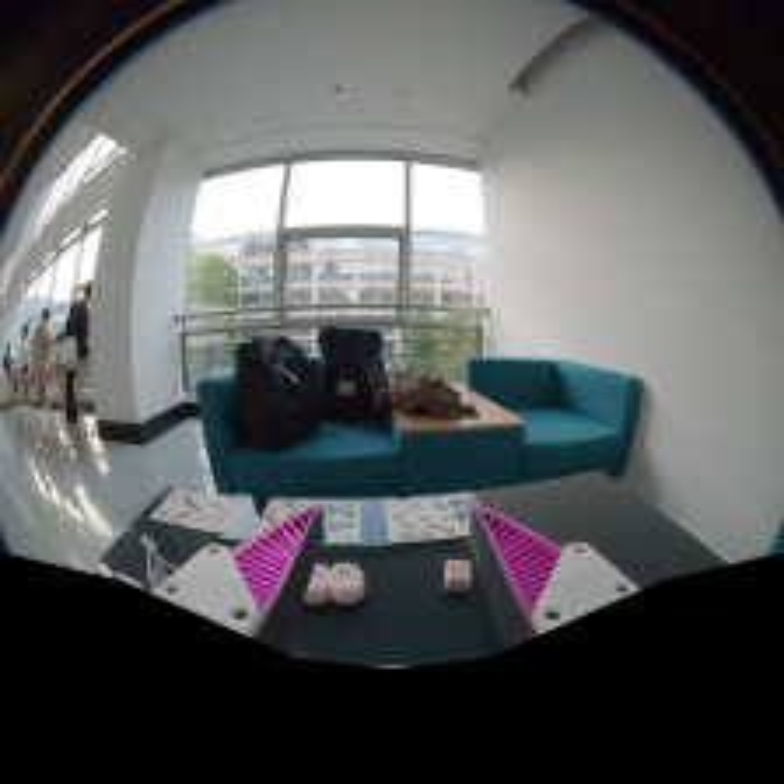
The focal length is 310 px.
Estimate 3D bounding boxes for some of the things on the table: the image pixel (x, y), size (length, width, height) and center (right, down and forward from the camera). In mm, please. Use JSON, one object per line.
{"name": "small pink box", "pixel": [456, 572], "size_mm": [39, 38, 35], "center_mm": [99, 287, 399]}

